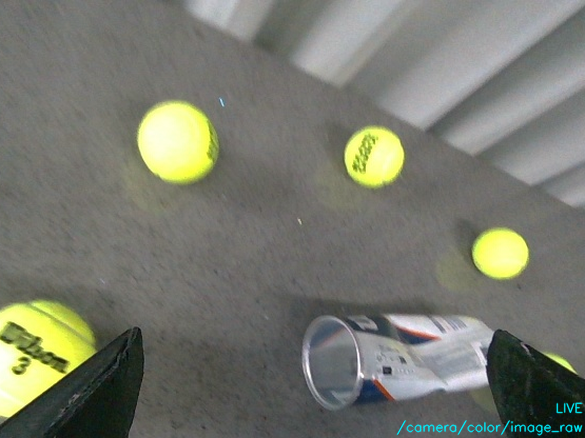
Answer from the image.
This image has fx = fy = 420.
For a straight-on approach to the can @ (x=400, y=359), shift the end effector 9.9 centimeters to the right and 18.2 centimeters down.
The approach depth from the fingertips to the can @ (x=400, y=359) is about 18.8 centimeters.
